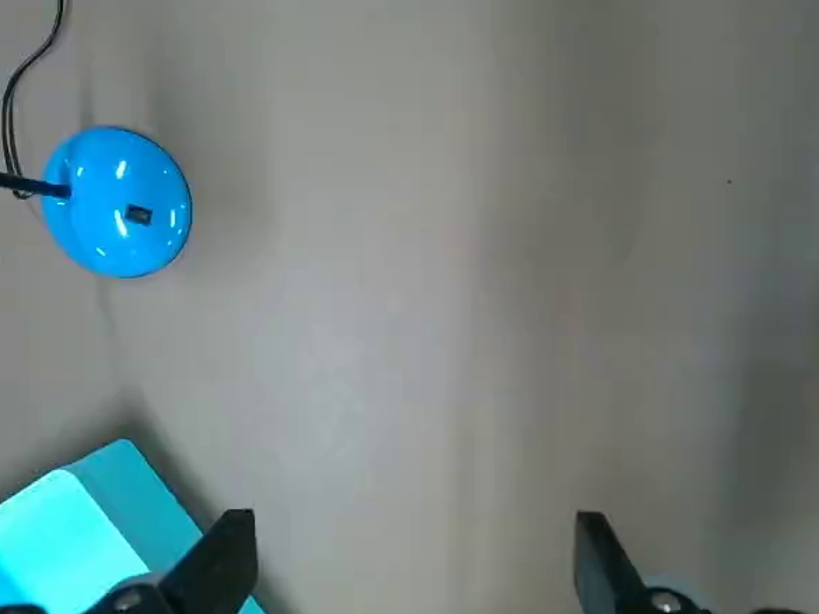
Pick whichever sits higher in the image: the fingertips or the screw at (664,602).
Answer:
the fingertips
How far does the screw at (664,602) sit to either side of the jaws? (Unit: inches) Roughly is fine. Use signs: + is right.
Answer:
2
